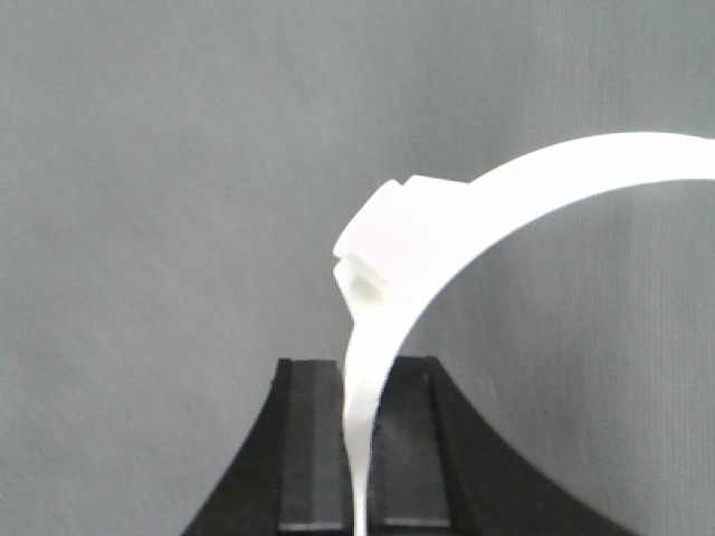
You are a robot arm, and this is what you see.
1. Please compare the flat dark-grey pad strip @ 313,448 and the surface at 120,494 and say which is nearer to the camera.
the flat dark-grey pad strip @ 313,448
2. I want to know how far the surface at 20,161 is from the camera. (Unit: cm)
34.6 cm
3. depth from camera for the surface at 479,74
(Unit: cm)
30.0 cm
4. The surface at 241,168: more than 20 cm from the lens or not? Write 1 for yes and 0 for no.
1
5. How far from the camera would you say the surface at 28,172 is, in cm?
34.3 cm
